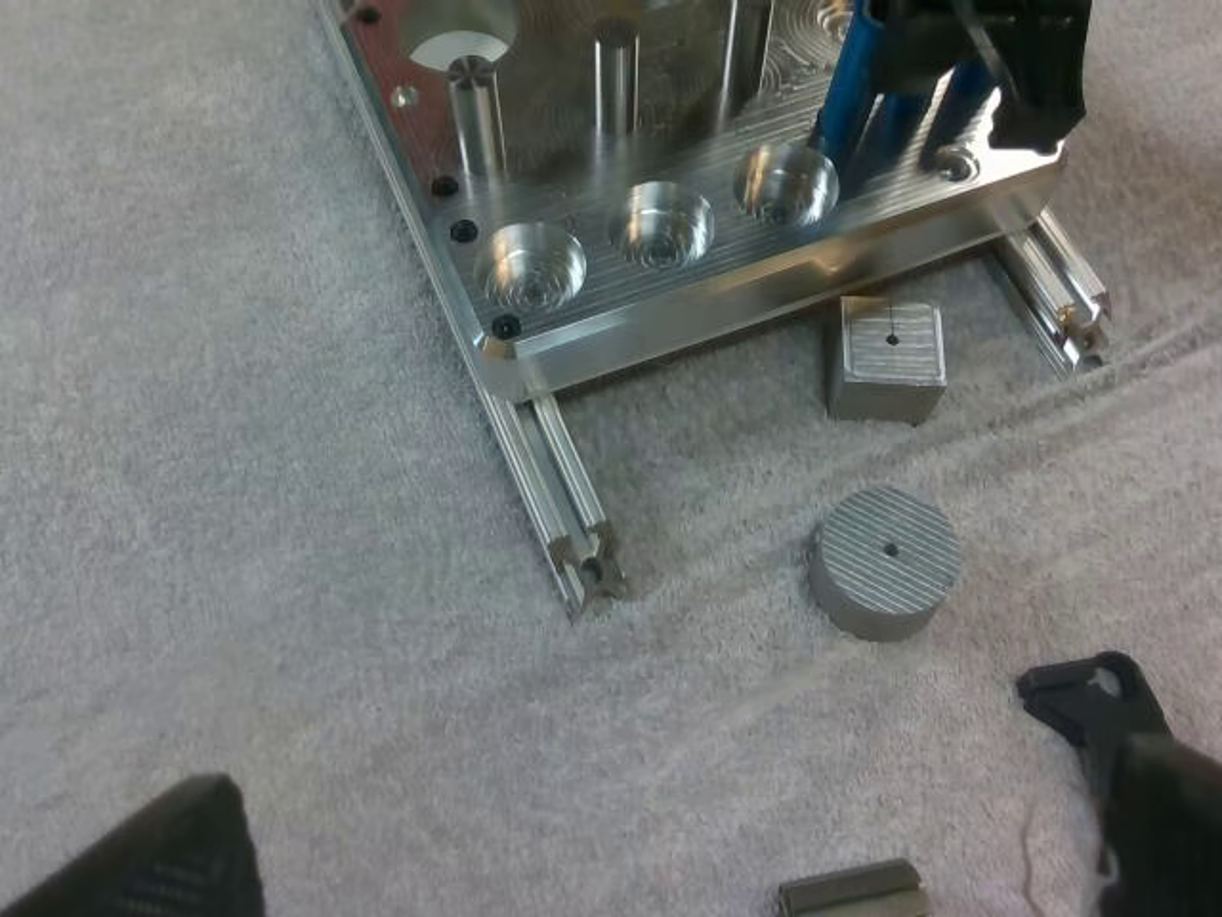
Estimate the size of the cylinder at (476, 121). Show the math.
Physical size ≈ 4.5 cm
Endpoints: (468, 56), (483, 175)
Apparent size = √((483 − 468)² + (175 − 56)²) = 120 px
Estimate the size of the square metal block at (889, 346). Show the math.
Physical size ≈ 4.4 cm
Endpoints: (884, 419), (892, 305)
Apparent size = √((892 − 884)² + (419 − 305)²) = 114 px
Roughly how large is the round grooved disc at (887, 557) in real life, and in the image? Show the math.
Physical size ≈ 5.3 cm
Endpoints: (852, 631), (915, 498)
Apparent size = √((915 − 852)² + (631 − 498)²) = 147 px
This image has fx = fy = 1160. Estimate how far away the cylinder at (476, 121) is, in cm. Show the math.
Depth = focal length × physical size ÷ apparent size = 1160 × 4.5 ÷ 120 = 43.5 cm
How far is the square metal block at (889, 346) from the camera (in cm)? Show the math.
Depth = focal length × physical size ÷ apparent size = 1160 × 4.4 ÷ 114 = 44.8 cm
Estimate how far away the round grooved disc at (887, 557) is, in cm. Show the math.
Depth = focal length × physical size ÷ apparent size = 1160 × 5.3 ÷ 147 = 41.8 cm
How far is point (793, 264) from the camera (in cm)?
43.8
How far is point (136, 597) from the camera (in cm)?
42.4
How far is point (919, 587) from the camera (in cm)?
40.3
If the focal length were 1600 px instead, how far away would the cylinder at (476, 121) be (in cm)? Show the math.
Depth = focal length × physical size ÷ apparent size = 1600 × 4.5 ÷ 120 = 60.0 cm
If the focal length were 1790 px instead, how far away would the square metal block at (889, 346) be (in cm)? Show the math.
Depth = focal length × physical size ÷ apparent size = 1790 × 4.4 ÷ 114 = 69.1 cm
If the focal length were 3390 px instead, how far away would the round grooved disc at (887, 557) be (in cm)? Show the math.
Depth = focal length × physical size ÷ apparent size = 3390 × 5.3 ÷ 147 = 122.2 cm
